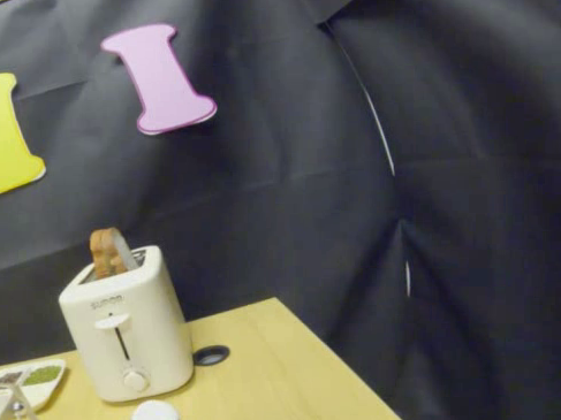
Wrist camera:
Question: what depth is the white toaster at <126, 325> at
Answer in centimetres.
Answer: 34.1 cm

Question: In terms of distance from the camera, does the point at <25, 403> exceed the point at <130, 382>? (Y/N)
Answer: N

Question: Estimate the distance from the camera to the point at <308, 386>. Answer in centimetres.
Answer: 35.0 cm

Question: What is the depth value of the point at <242, 376> in centimetres?
Answer: 38.9 cm

